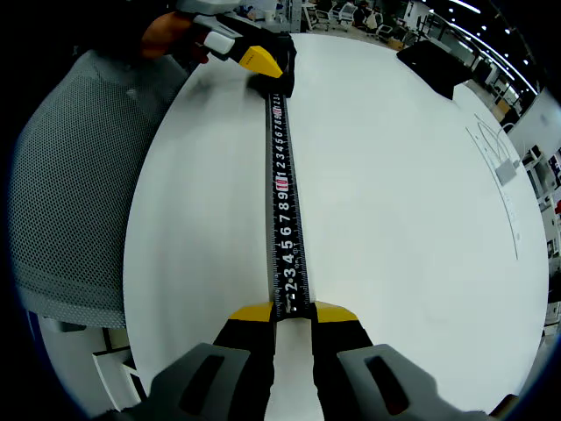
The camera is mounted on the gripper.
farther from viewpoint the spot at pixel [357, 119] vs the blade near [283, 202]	the spot at pixel [357, 119]
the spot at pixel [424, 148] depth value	18.7 cm
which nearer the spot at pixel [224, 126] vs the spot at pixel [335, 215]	the spot at pixel [335, 215]
